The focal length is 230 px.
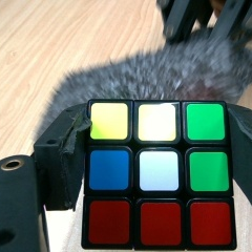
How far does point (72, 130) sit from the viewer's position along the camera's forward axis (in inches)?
3.20

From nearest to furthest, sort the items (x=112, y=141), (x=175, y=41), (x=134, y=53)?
(x=112, y=141) → (x=175, y=41) → (x=134, y=53)

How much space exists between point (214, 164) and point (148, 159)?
26 mm

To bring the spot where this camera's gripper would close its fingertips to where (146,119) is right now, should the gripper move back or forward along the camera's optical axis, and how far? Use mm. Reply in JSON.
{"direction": "back", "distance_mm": 19}

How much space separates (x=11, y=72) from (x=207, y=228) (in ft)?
1.107

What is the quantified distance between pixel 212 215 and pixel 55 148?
0.196ft

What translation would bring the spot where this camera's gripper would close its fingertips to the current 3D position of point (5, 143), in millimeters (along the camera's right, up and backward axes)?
(-148, -17, -147)

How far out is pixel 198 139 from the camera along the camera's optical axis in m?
0.089

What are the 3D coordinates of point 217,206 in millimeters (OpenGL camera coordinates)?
(33, -30, -82)

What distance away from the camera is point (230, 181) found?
0.277ft

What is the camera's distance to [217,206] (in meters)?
0.082

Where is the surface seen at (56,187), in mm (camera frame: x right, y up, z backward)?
(-22, -19, -73)

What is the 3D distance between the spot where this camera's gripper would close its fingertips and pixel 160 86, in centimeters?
2.2

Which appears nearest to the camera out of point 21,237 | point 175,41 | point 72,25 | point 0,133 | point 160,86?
point 21,237

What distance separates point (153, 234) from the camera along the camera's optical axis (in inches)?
3.21

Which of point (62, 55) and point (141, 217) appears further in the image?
point (62, 55)

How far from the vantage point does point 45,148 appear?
69 millimetres

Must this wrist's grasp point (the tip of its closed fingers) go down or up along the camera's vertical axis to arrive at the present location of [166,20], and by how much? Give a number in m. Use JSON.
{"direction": "up", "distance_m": 0.076}

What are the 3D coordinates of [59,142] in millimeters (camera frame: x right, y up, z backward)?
(-20, -5, -71)

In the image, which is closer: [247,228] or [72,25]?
[247,228]

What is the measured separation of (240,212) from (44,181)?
0.508 ft

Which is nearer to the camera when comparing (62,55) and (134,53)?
(134,53)

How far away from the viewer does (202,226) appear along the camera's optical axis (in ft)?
0.262

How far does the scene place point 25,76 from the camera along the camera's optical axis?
319 millimetres

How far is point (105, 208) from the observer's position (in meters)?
0.085

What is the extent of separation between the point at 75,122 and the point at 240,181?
0.213ft

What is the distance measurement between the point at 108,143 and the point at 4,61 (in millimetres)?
330
